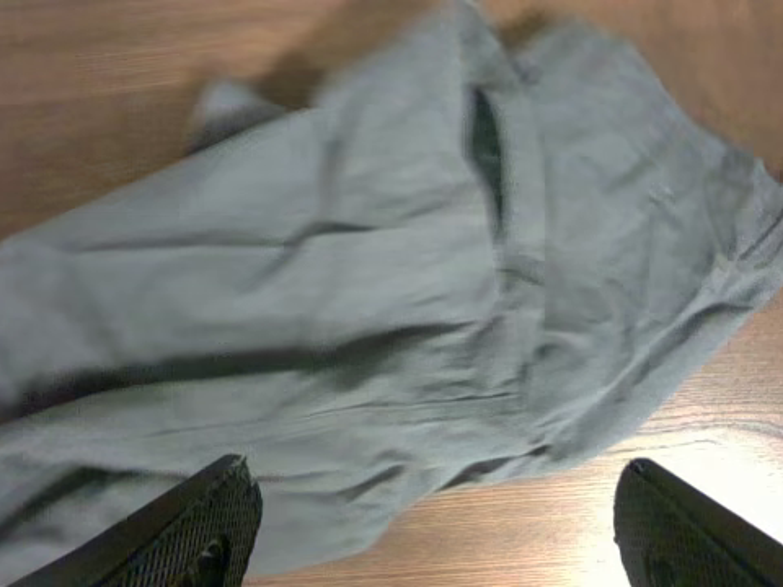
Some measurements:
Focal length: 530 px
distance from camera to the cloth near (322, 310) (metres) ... 0.307
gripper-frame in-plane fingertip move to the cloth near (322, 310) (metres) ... 0.067 left, 0.066 down
